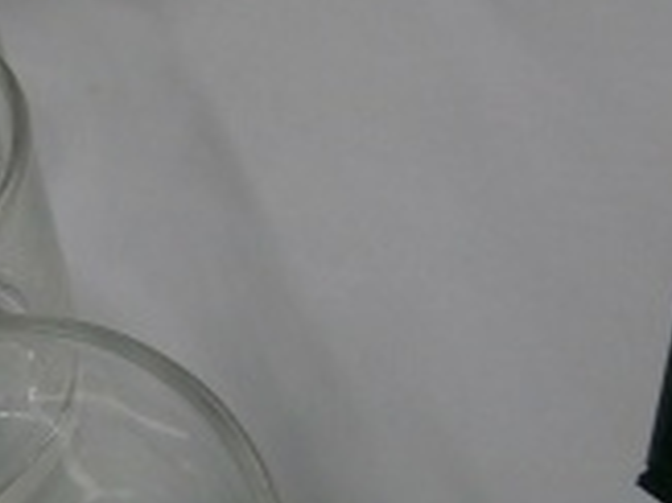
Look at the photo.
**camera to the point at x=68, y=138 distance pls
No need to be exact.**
Around 24 cm.

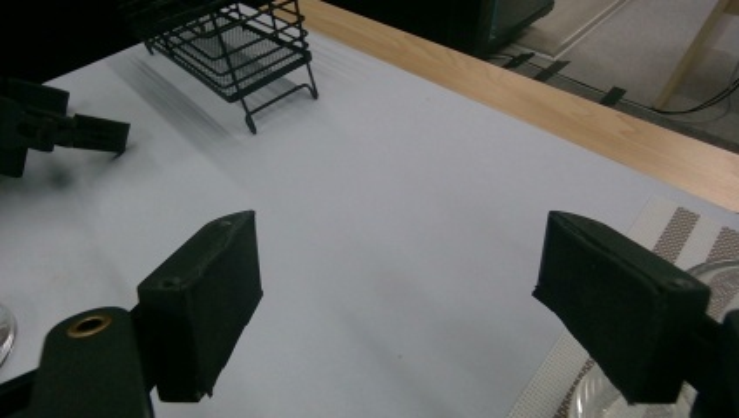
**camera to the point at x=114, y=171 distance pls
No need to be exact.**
Around 28 cm.

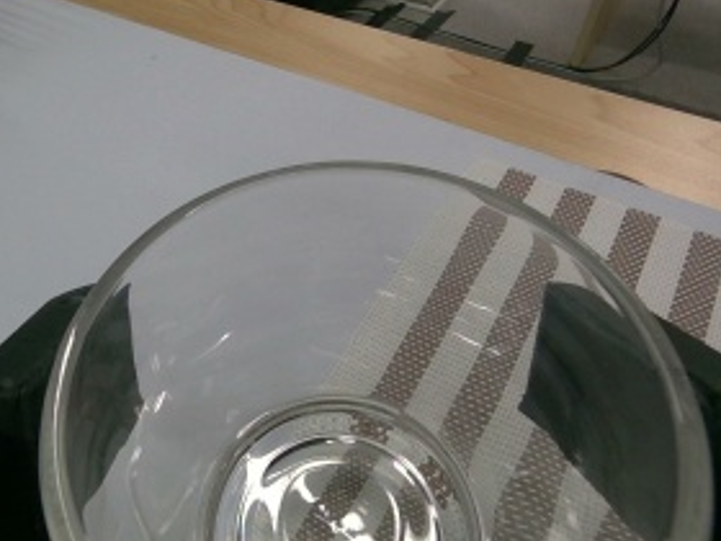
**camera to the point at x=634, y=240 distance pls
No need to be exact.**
Around 21 cm.

